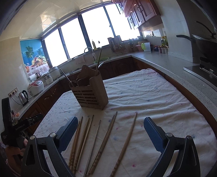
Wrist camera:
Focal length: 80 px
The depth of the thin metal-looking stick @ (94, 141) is 212 millimeters.
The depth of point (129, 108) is 296 millimeters.
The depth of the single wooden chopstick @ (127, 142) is 186 millimeters.
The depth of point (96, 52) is 1657 millimeters.
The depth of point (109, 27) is 1530 millimeters.
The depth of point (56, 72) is 1631 millimeters.
